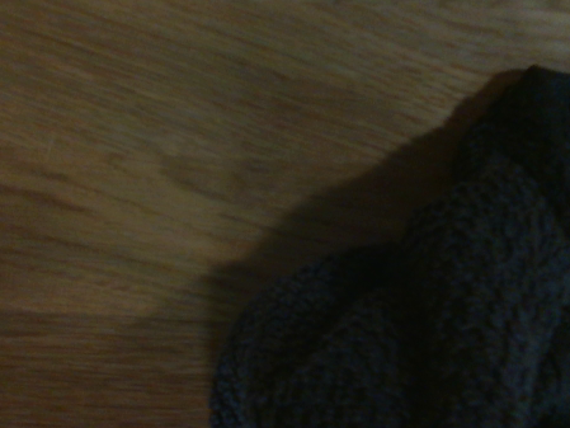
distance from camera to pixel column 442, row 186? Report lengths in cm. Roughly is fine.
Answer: about 24 centimetres
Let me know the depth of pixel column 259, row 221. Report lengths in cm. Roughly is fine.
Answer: about 24 centimetres
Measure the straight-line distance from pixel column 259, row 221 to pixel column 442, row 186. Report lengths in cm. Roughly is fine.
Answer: about 6 centimetres
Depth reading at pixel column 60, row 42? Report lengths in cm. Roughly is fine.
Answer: about 24 centimetres
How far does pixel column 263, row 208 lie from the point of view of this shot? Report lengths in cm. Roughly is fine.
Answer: about 24 centimetres
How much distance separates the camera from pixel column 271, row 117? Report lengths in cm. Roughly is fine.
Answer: about 24 centimetres
